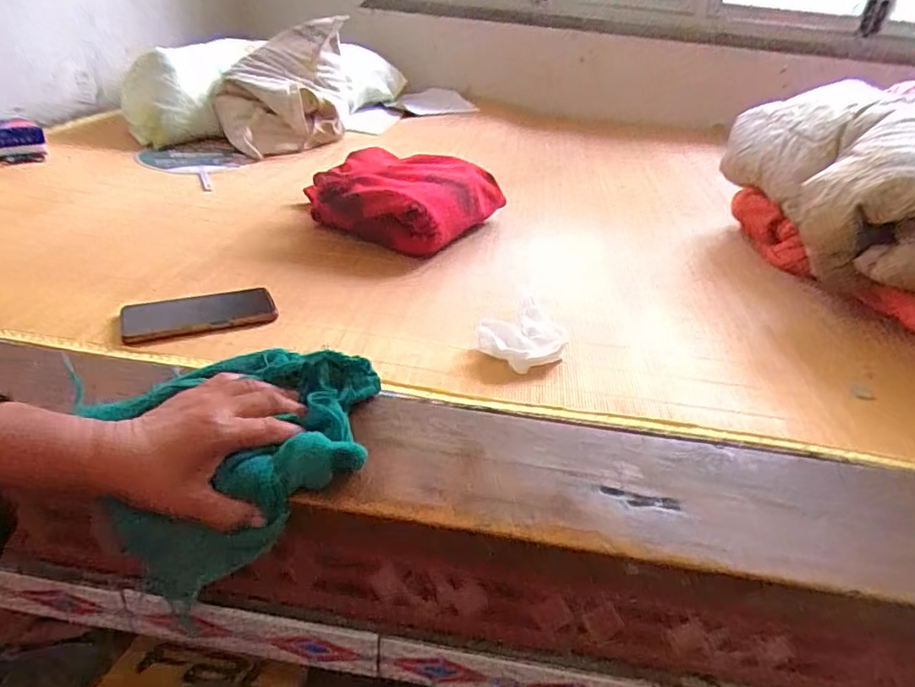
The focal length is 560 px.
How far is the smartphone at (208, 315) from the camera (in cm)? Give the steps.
Edge pixels: (119, 326), (275, 305)
Physical span across the view ≈ 18.0 cm
Span in the image = sqrt((275 - 119)^2 + (326 - 305)^2) = 157 px
Depth = focal length * physical span / span in the image = 560 * 18.0 / 157 = 64.2 cm
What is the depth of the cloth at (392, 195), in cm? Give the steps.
Edge pixels: (303, 189), (495, 212)
Physical span across the view ≈ 31.8 cm
Span in the image = sqrt((495 - 303)^2 + (212 - 189)^2) = 193 px
Depth = focal length * physical span / span in the image = 560 * 31.8 / 193 = 92.3 cm
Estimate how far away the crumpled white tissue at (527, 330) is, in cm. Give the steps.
Edge pixels: (478, 350), (546, 312)
Physical span across the view ≈ 8.5 cm
Span in the image = sqrt((546 - 478)^2 + (350 - 312)^2) = 78 px
Depth = focal length * physical span / span in the image = 560 * 8.5 / 78 = 61.0 cm
